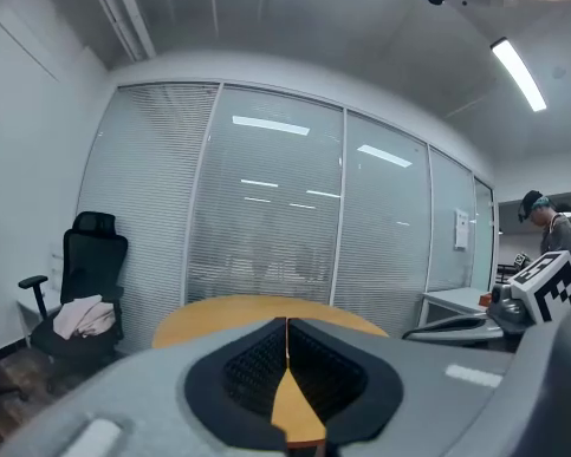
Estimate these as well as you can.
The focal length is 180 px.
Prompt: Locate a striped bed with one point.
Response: Striped bed not found.

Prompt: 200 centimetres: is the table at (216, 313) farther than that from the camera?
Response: No.

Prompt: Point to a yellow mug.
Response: No yellow mug visible.

